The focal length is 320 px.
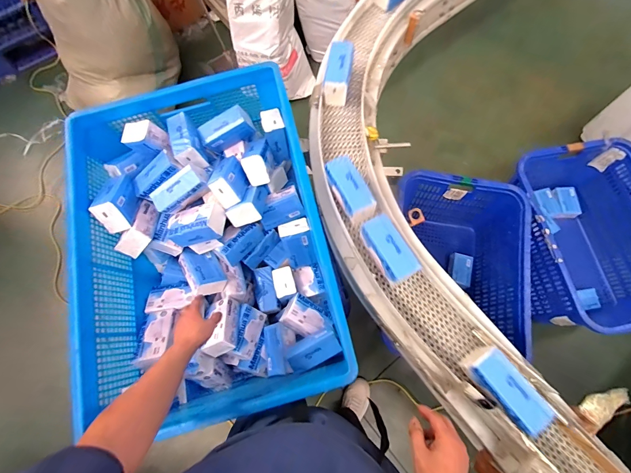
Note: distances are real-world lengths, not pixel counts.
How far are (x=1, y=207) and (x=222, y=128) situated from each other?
1625mm

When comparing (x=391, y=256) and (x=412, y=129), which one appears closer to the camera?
(x=391, y=256)

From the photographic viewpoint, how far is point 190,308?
2.311ft

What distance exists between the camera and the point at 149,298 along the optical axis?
35.82 inches

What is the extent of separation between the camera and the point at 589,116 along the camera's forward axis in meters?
1.550

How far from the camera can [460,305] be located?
2.290 ft

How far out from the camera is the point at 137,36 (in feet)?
4.848

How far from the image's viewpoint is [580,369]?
4.411 feet

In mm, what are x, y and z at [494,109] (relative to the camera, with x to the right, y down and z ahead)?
(904, -645, 1639)

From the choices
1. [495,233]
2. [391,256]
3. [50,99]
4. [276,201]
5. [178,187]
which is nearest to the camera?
[391,256]

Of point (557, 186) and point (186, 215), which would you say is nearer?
point (186, 215)

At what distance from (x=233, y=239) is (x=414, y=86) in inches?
49.55

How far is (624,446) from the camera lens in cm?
128.8

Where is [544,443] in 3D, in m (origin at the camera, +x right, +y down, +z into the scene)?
(0.443, 0.399, 0.625)

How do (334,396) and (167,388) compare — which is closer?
(167,388)

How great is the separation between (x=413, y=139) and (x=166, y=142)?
123.5cm

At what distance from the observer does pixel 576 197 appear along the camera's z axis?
149.4cm

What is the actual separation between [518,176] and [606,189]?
0.468 m

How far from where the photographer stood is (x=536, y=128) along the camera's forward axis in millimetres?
1583

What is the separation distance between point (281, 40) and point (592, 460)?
1.764 metres

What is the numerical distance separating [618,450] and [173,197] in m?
1.902

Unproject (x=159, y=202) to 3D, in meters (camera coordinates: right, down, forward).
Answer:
(-0.406, -0.088, 0.845)

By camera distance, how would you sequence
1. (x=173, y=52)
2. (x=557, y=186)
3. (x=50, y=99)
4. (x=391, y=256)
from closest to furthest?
(x=391, y=256)
(x=557, y=186)
(x=173, y=52)
(x=50, y=99)
